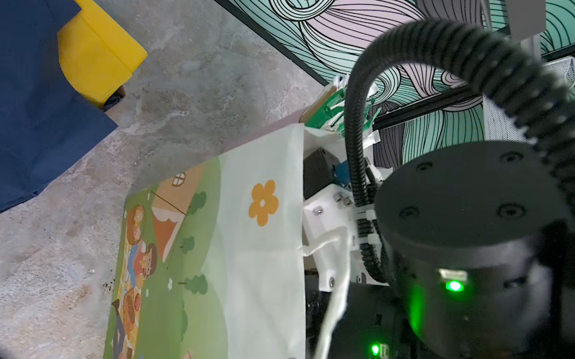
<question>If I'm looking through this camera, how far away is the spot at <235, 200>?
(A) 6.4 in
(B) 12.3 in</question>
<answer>A</answer>
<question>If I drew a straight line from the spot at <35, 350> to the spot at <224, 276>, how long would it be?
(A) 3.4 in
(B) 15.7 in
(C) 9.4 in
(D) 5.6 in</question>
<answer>C</answer>
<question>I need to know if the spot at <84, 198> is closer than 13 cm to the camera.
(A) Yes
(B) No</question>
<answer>B</answer>
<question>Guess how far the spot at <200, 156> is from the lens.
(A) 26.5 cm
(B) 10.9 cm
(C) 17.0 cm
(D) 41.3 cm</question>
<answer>D</answer>
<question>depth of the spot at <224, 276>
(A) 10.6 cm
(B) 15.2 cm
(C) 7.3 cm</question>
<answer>B</answer>
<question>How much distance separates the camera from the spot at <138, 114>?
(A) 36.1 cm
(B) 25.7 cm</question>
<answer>A</answer>
